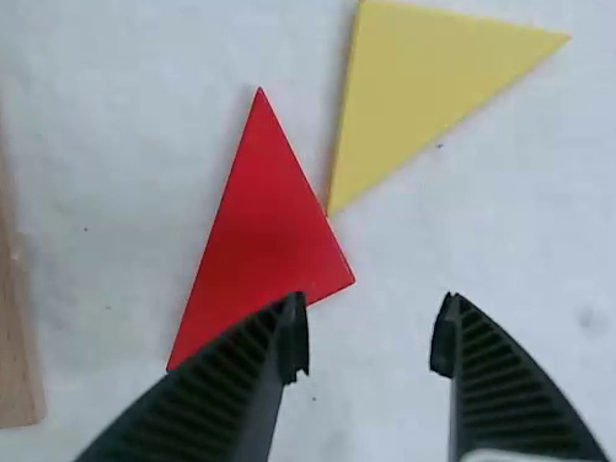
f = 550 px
**i need the depth for the surface at (38,360)
Give it in cm. Just the number.**
19.2

**Depth reading at the square wooden tray at (5,305)? Give it in cm. Just the number.**
18.4

**Say whether the flat yellow triangle at (424,85) is located less than 10 centimeters from the camera that shot this. Return a boolean.**
false

